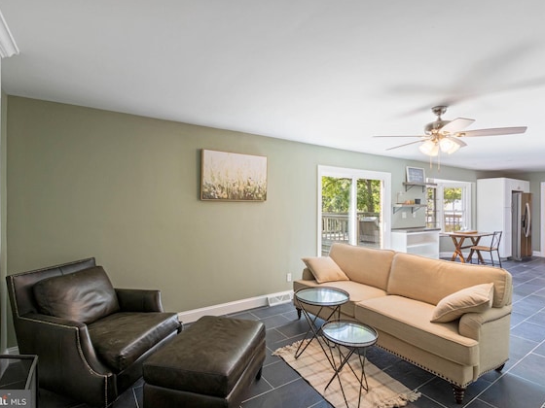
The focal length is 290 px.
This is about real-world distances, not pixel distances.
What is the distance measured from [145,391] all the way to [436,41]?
273 cm

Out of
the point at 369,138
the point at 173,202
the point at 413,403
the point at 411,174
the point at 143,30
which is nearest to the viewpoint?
the point at 143,30

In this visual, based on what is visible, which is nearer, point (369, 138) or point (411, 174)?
point (369, 138)

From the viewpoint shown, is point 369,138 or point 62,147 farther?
point 369,138

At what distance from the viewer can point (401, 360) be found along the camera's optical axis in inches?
102

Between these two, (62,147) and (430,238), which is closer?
(62,147)

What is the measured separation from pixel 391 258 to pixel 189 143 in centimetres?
270

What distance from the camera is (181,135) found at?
3.42 meters

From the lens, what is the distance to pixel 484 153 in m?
5.32

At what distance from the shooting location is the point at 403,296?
9.65 ft

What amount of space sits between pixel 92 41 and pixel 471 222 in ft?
28.7

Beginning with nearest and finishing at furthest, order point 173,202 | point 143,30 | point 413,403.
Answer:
point 143,30 → point 413,403 → point 173,202

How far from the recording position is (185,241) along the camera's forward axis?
11.3ft

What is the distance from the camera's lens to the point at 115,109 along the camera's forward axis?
9.78 ft

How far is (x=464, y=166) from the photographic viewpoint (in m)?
7.03

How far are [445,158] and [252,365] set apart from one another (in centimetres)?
575

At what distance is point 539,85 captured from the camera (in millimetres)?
2310

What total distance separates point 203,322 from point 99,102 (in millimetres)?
2259

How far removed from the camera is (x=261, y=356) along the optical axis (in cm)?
224

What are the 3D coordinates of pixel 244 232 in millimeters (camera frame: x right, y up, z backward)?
(-369, -384, -3887)

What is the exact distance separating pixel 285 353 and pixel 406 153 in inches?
163

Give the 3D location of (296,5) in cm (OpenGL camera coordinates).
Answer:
(12, 97, -142)

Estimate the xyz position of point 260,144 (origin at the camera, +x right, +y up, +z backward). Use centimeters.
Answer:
(-17, 82, -402)
